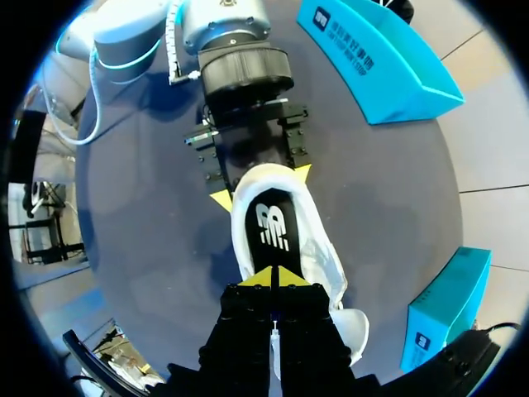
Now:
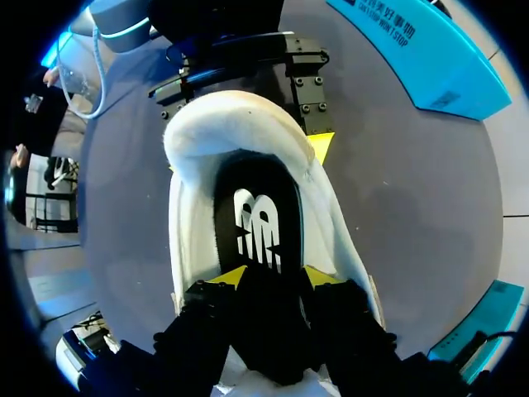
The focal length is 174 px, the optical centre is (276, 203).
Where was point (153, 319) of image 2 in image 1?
[183, 319]
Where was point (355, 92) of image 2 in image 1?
[323, 118]
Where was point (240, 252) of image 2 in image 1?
[263, 242]
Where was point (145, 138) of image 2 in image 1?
[155, 164]
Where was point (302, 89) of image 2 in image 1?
[291, 138]
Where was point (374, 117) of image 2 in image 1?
[337, 138]
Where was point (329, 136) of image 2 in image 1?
[308, 166]
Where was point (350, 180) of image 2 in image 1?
[321, 187]
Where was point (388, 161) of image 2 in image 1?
[348, 169]
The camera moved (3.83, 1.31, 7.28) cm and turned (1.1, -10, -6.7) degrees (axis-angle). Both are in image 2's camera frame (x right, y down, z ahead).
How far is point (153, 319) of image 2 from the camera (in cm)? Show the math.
Match in image 1: (183, 319)
Lens distortion: too large to triangulate
Depth by eye: about 15.8 cm
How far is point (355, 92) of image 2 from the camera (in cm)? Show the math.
Match in image 1: (323, 118)
Lens distortion: too large to triangulate
Depth by eye: about 16.0 cm
